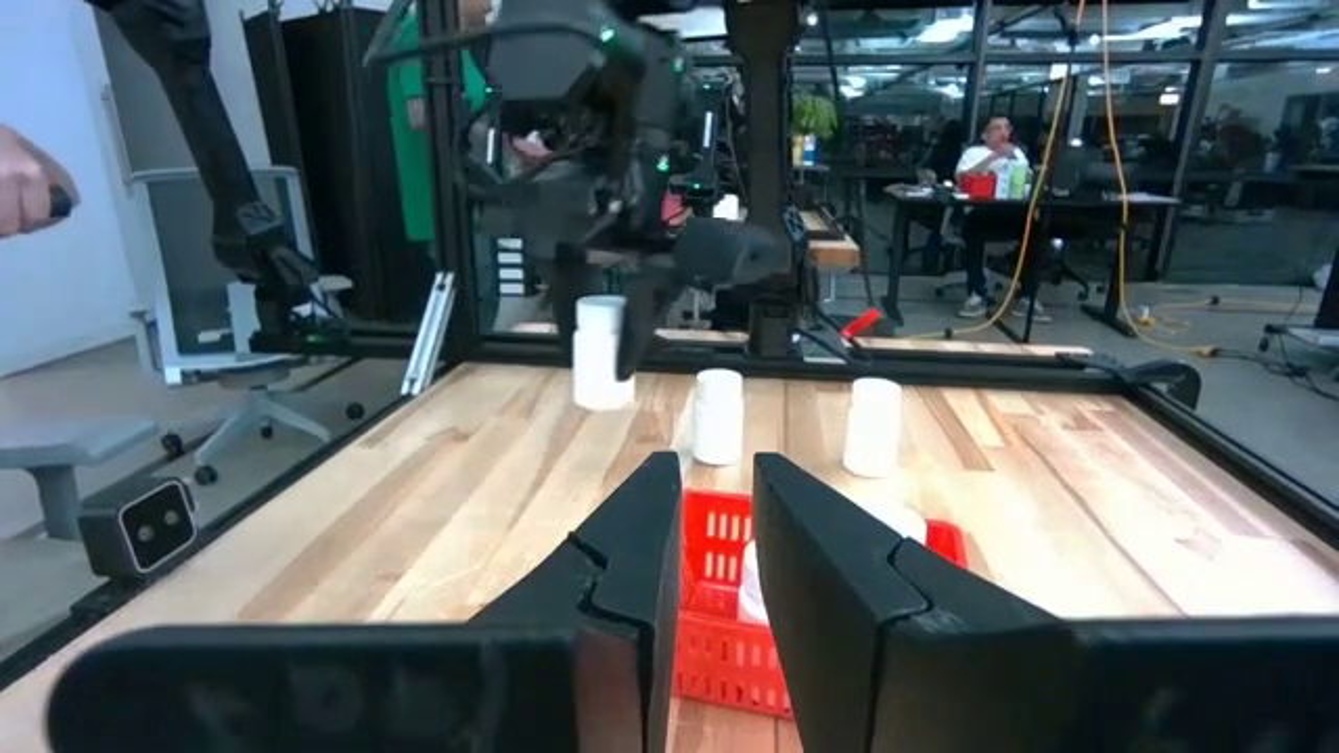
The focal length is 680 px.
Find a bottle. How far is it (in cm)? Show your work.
Pixel: (601, 394)
Edge pixels: (594, 295), (605, 408)
Span in pixels = √((605 − 594)² + (408 − 295)²) = 114 px
True span ≈ 7.5 cm
Distance from the camera = focal length × true span ÷ span in pixels = 680 × 7.5 ÷ 114 = 44.7 cm
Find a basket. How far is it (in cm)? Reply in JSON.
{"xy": [727, 666], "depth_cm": 31.2}
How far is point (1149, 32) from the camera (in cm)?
368.0
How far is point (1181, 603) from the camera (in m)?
0.384
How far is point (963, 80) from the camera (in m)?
3.799
